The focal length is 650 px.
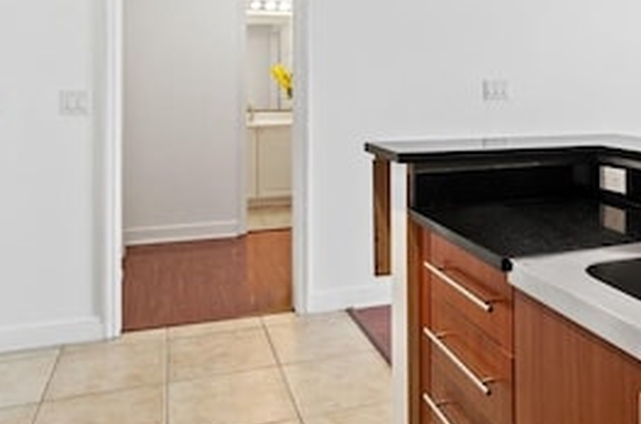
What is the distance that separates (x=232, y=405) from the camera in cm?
276

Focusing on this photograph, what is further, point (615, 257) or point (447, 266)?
point (447, 266)

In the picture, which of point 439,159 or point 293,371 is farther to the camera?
point 293,371

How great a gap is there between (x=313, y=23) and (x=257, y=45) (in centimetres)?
355

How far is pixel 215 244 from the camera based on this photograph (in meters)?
5.32

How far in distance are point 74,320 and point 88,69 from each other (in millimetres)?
1215

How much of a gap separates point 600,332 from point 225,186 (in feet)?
15.1

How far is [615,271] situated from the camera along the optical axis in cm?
135

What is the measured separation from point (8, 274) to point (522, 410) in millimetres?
2740

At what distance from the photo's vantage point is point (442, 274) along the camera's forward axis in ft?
5.54

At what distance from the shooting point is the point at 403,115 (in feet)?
12.1

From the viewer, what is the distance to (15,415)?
279 centimetres

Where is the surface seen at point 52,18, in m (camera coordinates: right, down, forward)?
(-1.26, -0.95, 3.18)

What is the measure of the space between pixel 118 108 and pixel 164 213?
7.13 feet

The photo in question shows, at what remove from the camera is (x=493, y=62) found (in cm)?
379

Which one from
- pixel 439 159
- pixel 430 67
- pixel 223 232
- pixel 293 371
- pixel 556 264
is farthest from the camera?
pixel 223 232

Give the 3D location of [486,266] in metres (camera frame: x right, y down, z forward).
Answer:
(0.38, 0.11, 1.44)

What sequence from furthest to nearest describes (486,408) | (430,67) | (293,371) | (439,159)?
(430,67), (293,371), (439,159), (486,408)

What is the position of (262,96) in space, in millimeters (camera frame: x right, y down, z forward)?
(-591, -1276, 6949)

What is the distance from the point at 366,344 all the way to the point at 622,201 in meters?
1.63

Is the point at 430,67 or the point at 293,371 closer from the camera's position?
the point at 293,371

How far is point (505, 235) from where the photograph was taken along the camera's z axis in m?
1.55

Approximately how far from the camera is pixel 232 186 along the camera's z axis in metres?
5.50
